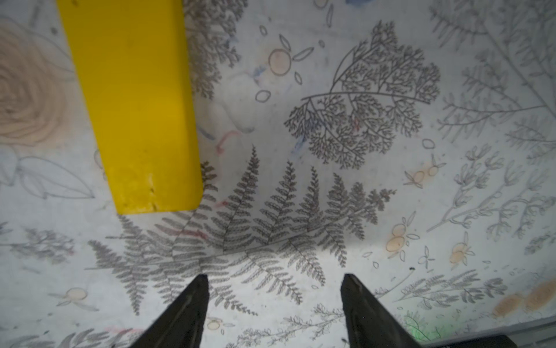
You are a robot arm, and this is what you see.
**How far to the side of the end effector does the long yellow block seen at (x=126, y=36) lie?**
Just about 0.045 metres left.

